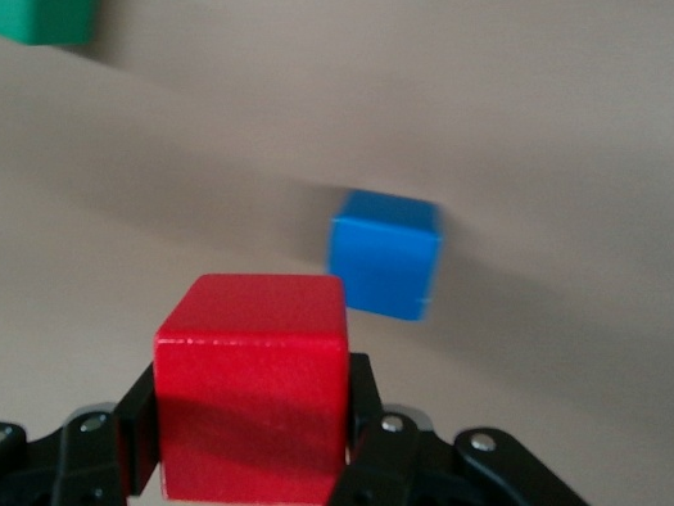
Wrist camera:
Determine whether the blue block is wider than 20 millimetres.
Yes.
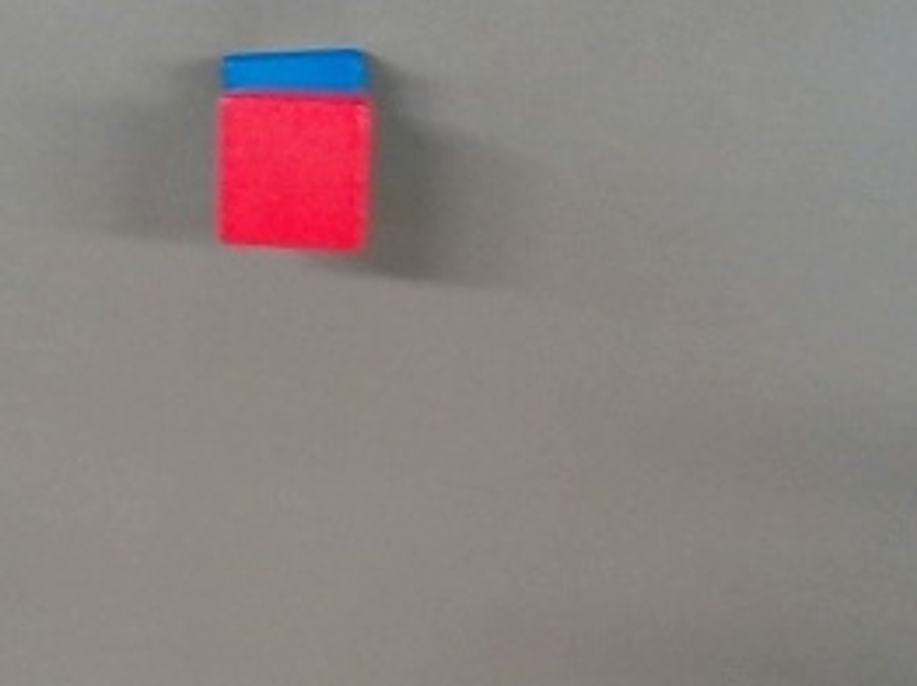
Determine whether the red block at (295, 148) is wider than 80 millimetres.
No.
